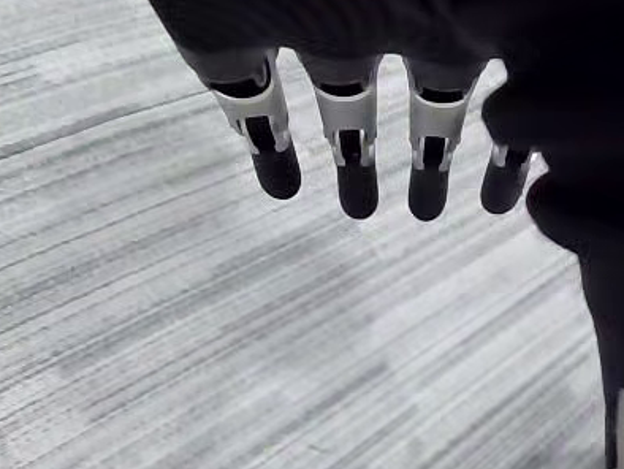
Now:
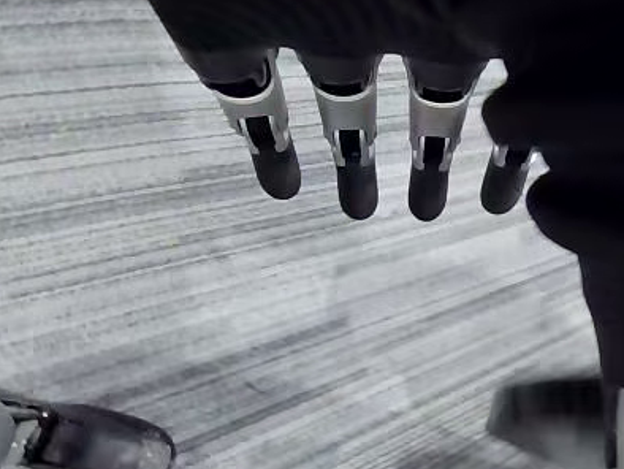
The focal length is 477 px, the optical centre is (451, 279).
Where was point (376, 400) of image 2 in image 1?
[433, 432]
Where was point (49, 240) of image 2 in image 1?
[113, 362]
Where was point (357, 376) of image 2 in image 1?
[409, 414]
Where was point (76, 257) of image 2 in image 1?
[138, 371]
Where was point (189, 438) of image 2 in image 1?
out of view
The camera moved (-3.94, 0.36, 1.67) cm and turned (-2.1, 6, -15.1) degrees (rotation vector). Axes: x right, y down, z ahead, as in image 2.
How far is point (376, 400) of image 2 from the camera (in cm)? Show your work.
Same point in image 1: (433, 432)
Lens distortion: small
Corrected for the turn = (433, 432) rotated by (2.1, -6, 15.1) degrees = (346, 399)
Parallax in x = 346 - 376 = -30 px
Pixels from centre = 346 - 451 = -105 px
Depth = (focal length · move right - pixels from centre · move ahead) / parallax = (477 · (-3.94) - (-105) · 1.67) / (-30) = (-1879.38 - (-175.35)) / (-30) = -1704.03 / (-30) = 56.8 cm
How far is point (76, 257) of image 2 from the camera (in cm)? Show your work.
Same point in image 1: (138, 371)
Lens distortion: small
Corrected for the turn = (138, 371) rotated by (2.1, -6, 15.1) degrees = (50, 262)
Parallax in x = 50 - 76 = -26 px
Pixels from centre = 50 - 451 = -401 px
Depth = (focal length · move right - pixels from centre · move ahead) / parallax = (477 · (-3.94) - (-401) · 1.67) / (-26) = (-1879.38 - (-669.67)) / (-26) = -1209.71 / (-26) = 46.5 cm
